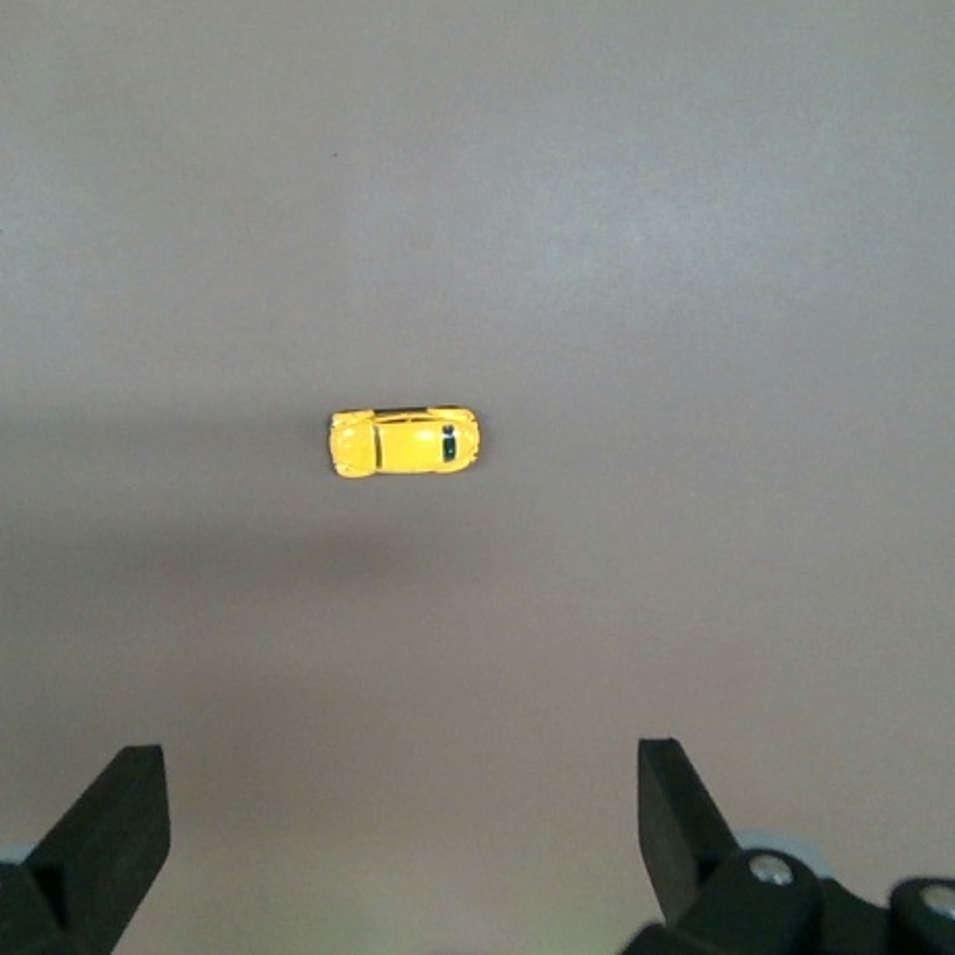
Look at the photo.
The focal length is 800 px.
Please estimate the real-world length of the yellow beetle car, taking its longest visible dimension. Answer in inches. Leave out the unit.
4.1
If I'm looking through this camera, how far away is the yellow beetle car? Answer in inches. Leave out the unit.
21.5
3in: is the yellow beetle car wider than that? Reply YES or NO.
NO
